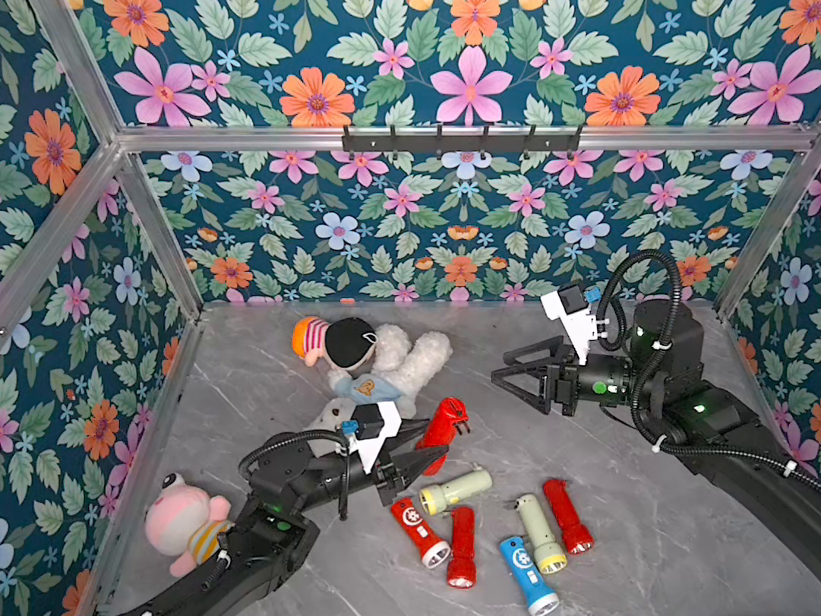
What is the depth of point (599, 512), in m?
0.926
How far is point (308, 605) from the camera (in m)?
0.843
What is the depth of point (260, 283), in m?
1.221
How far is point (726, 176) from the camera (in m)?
1.025
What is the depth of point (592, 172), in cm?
102.2
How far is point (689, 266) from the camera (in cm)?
118.5
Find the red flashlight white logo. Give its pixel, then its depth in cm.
(434, 553), 84.4 cm
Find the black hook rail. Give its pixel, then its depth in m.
(390, 143), 0.935 m
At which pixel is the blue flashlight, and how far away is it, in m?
(542, 602), 0.796 m
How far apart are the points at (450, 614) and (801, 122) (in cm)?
98.8
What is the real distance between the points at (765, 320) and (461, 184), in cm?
67.5
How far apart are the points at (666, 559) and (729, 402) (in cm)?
42.4
